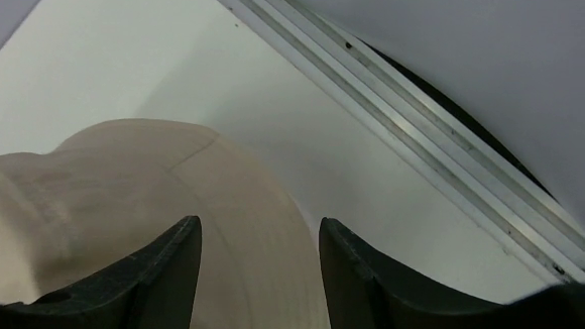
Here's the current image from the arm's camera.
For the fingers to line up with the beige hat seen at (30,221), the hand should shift 76 mm to the left.
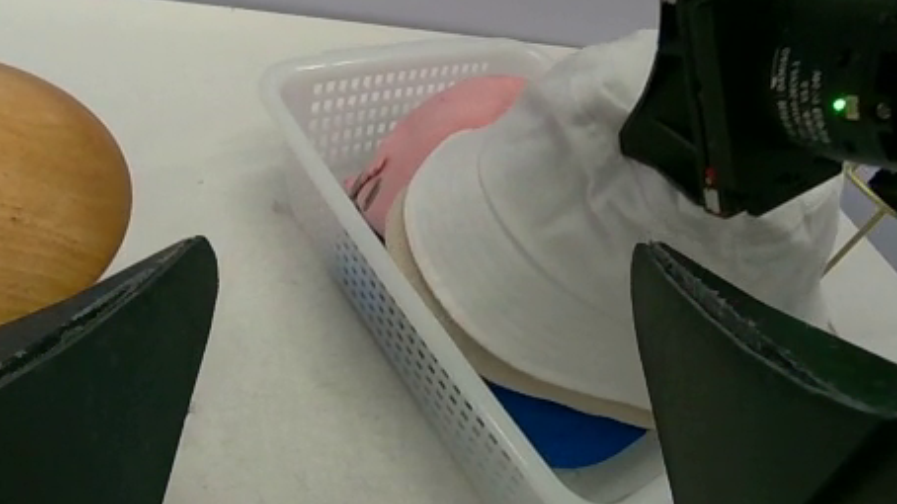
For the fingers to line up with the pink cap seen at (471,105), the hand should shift 13 mm to the right.
